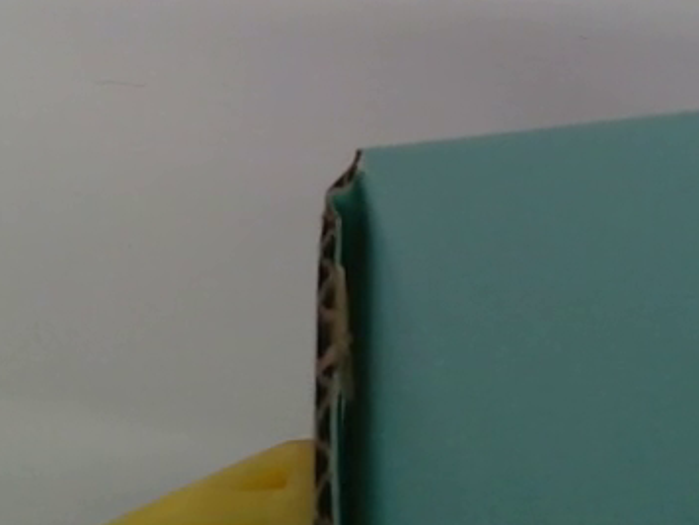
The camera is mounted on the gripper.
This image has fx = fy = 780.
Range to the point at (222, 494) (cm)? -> 8.0
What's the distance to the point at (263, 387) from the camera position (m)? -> 0.268
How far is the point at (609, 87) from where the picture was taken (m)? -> 0.350
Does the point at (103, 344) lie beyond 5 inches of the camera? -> Yes.
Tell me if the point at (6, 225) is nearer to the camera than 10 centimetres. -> No.
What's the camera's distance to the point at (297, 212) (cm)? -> 29.7
